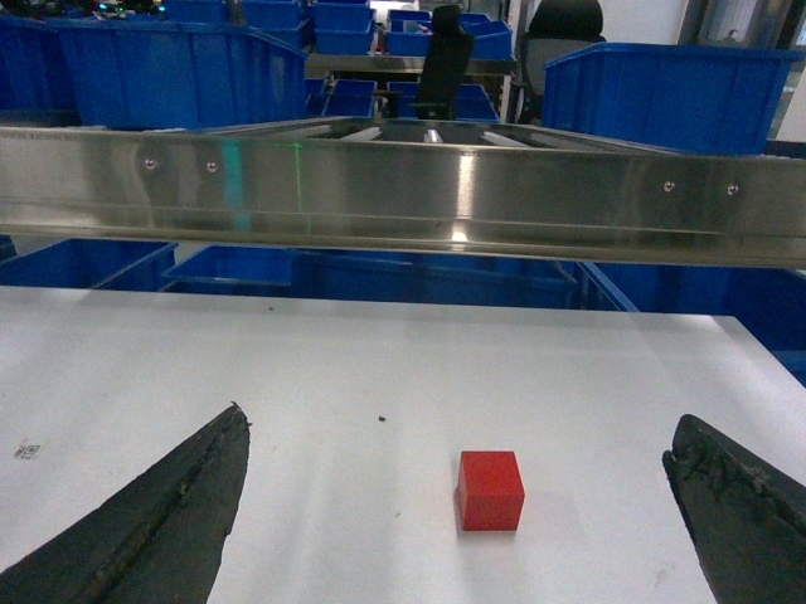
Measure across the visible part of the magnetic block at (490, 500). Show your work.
Actual size ≈ 4.8 cm
Opposite edges: (490, 451), (490, 530)
Apparent size = 530 − 451 = 79 px
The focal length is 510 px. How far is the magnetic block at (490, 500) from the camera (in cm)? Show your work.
Depth = focal length × actual size / apparent size = 510 × 4.8 / 79 = 31.0 cm
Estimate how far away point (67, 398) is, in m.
0.409
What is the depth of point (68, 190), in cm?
46.6
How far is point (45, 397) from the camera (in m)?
0.409
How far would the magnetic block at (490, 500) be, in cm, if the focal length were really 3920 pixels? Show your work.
Depth = focal length × actual size / apparent size = 3920 × 4.8 / 79 = 238.2 cm
